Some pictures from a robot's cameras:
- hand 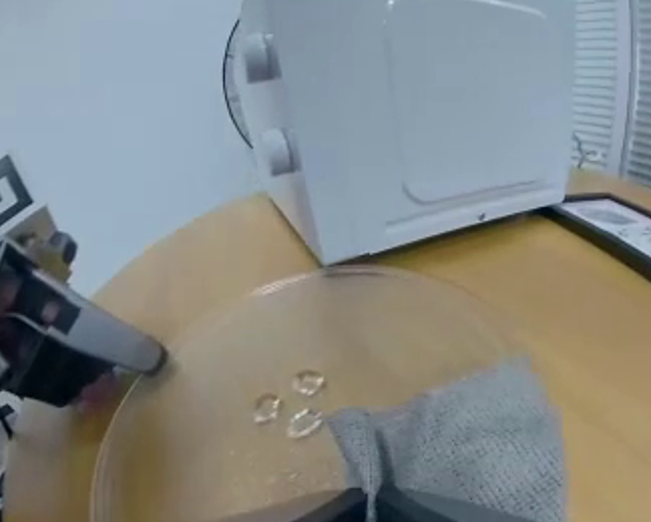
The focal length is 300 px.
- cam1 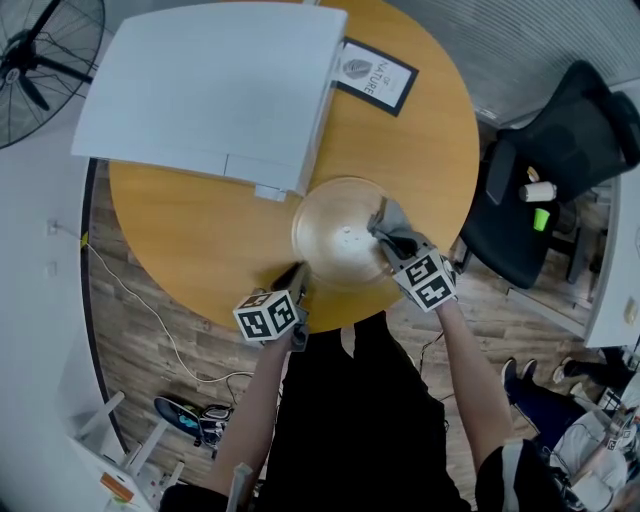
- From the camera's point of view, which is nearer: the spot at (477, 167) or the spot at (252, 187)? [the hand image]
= spot at (477, 167)
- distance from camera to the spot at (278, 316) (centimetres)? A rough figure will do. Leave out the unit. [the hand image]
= 23
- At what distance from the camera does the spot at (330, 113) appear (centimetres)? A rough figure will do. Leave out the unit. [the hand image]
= 21
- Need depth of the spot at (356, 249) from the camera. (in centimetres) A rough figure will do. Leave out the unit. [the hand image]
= 26
